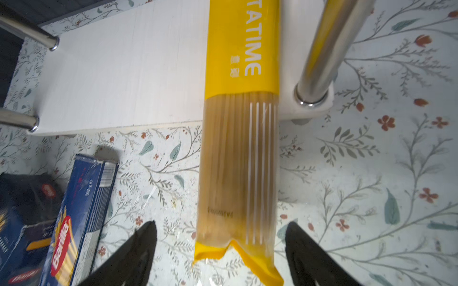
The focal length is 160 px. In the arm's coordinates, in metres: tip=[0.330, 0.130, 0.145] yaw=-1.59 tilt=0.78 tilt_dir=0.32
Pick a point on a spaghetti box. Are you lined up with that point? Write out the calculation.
Spaghetti box: at (67, 267)
Spot straight below the gripper: (233, 218)
Error right in the image ≈ -0.278 m
Error up in the image ≈ -0.091 m
Image right, in the arm's axes = (cos(yaw), sin(yaw)) = (cos(-1.59), sin(-1.59)) = (-0.019, -1.000)
Image up, in the arm's axes = (-sin(yaw), cos(yaw)) = (1.000, -0.019)
Move = error right × image right + error up × image up = -0.278 × (-0.019, -1.000) + (-0.091) × (1.000, -0.019) = (-0.086, 0.280) m
Target = tip + move = (0.330, 0.130) + (-0.086, 0.280) = (0.244, 0.410) m
Length of the move = √((-0.086)² + 0.280²) = 0.293 m
Lined up (within 0.02 m)? 0.293 ≥ 0.02, so no
